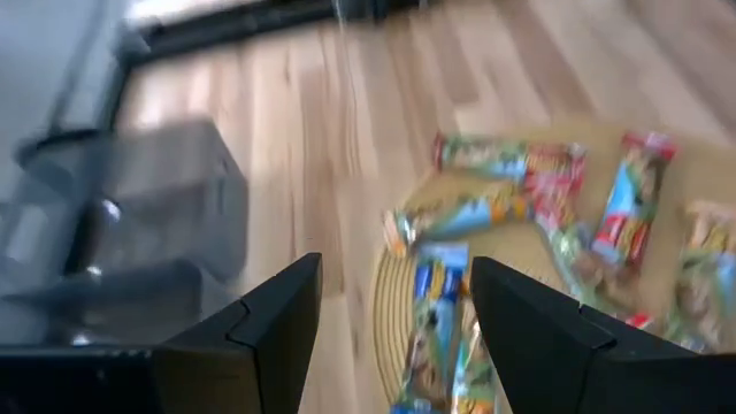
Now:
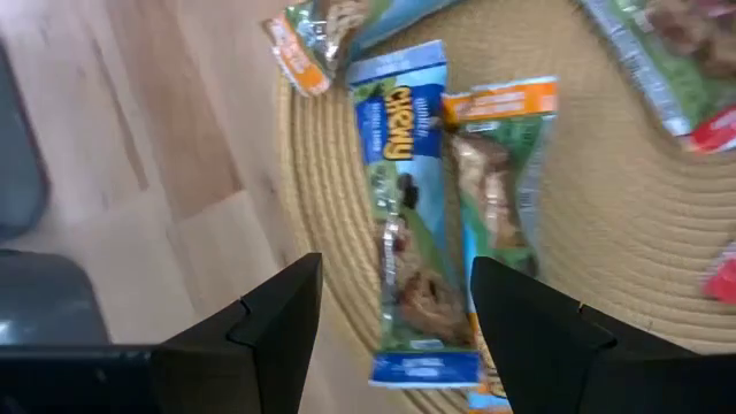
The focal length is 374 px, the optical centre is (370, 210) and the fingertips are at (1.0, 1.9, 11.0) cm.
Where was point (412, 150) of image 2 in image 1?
[439, 297]
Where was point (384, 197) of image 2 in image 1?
[419, 317]
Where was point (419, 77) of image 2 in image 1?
[452, 262]
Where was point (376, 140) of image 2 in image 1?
[423, 287]
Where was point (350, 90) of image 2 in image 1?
[416, 259]
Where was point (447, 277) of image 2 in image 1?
[442, 370]
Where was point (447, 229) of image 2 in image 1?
[450, 346]
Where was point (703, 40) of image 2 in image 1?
[601, 279]
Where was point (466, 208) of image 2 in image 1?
[461, 336]
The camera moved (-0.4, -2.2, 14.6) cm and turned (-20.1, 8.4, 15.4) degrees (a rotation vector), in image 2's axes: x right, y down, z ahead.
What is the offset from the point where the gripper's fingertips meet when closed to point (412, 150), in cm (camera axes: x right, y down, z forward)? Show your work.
In image 1: (439, 297)
Lens distortion: small, but there's too little parallax to triangulate reliably
Estimated depth ≈ 14.6 cm
Right of the camera = (x - centre x) · depth / focal length = (412 - 370) · 14.6 / 374 = 1.6 cm
Down from the camera = (y - centre y) · depth / focal length = (150 - 210) · 14.6 / 374 = -2.3 cm
From the fingertips = (right, down, depth) - fingertips = (1.6, -2.3, 14.6) - (1.0, 1.9, 11.0) = (0.6, -4.2, 3.6) cm
Between the fingers? no
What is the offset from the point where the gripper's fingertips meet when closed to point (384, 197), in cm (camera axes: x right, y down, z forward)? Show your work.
In image 1: (419, 317)
Lens distortion: small
Corrected for the turn = (419, 317) rotated by (20.1, -8.4, -15.4) degrees = (372, 175)
Disparity in y = 175 - 197 = -22 px
Pixels from centre = 175 - 210 = -35 px
Depth = (focal length · move down - pixels from centre · move ahead) / disparity = (374 · (-2.2) - (-35) · 14.6) / (-22) = (-822.8 - (-511)) / (-22) = -311.8 / (-22) = 14.2 cm
Right of the camera = (x - centre x) · depth / focal length = (384 - 370) · 14.2 / 374 = 0.5 cm
Down from the camera = (y - centre y) · depth / focal length = (197 - 210) · 14.2 / 374 = -0.5 cm
From the fingertips = (right, down, depth) - fingertips = (0.5, -0.5, 14.2) - (1.0, 1.9, 11.0) = (-0.5, -2.4, 3.2) cm
Between the fingers? no
